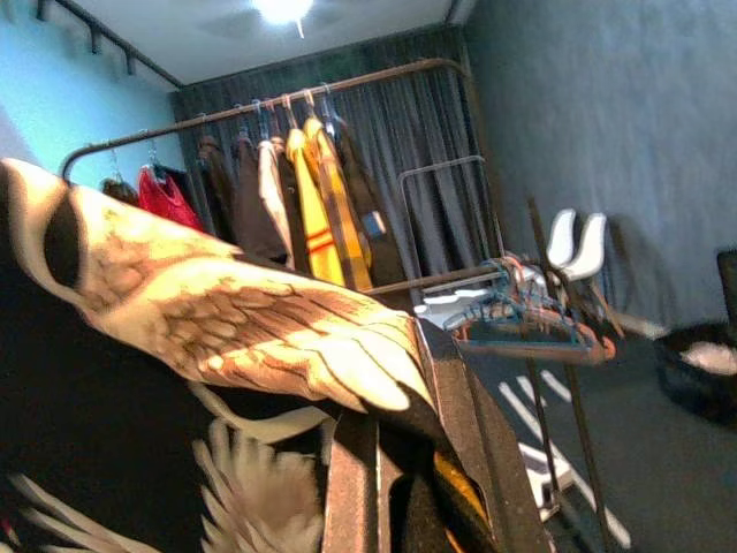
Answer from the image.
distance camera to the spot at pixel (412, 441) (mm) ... 70
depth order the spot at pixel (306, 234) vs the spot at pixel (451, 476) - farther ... spot at pixel (306, 234)
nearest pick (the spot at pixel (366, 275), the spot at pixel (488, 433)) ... spot at pixel (488, 433)
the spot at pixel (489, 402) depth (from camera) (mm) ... 77
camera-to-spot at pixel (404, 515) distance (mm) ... 67
